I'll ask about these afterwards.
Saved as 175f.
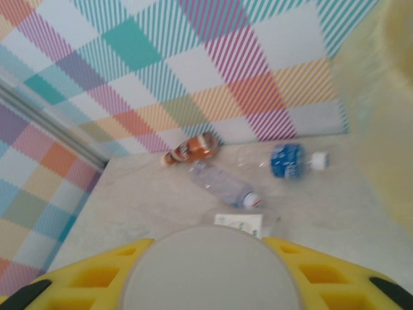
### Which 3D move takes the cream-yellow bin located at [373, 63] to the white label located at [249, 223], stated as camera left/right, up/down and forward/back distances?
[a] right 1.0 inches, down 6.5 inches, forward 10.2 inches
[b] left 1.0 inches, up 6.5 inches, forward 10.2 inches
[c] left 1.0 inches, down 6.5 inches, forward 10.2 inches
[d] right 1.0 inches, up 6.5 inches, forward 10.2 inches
[c]

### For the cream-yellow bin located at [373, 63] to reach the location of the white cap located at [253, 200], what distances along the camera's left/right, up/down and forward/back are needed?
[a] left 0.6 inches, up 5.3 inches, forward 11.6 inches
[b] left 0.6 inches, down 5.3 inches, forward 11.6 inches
[b]

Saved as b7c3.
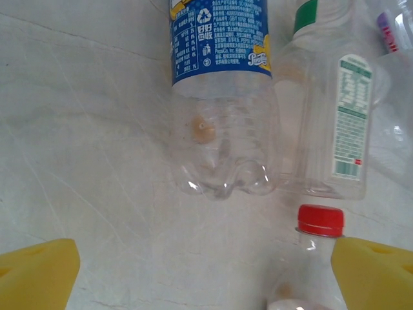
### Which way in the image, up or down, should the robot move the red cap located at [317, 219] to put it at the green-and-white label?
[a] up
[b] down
[a]

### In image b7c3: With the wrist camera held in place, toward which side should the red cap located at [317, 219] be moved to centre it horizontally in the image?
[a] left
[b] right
[a]

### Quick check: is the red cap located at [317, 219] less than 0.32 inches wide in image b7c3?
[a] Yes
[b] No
[b]

